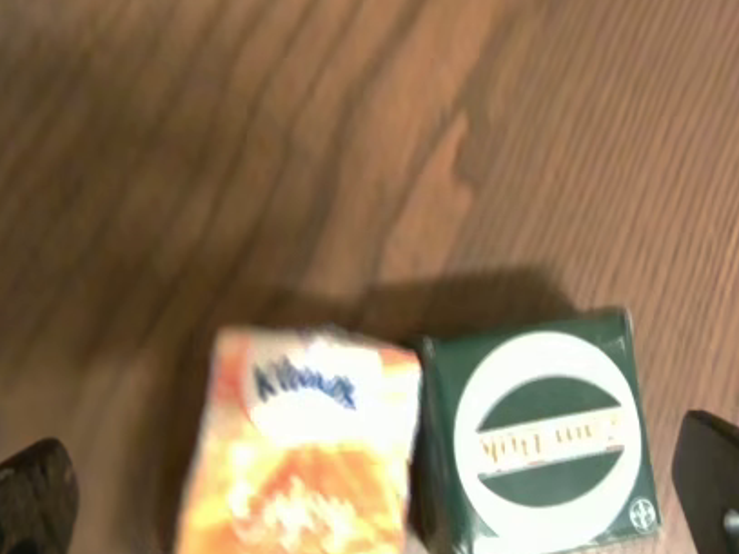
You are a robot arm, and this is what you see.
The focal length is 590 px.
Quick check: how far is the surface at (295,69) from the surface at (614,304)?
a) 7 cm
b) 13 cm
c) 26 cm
b) 13 cm
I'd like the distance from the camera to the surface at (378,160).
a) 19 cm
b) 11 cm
a) 19 cm
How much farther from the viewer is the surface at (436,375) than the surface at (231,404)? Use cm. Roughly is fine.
2 cm.
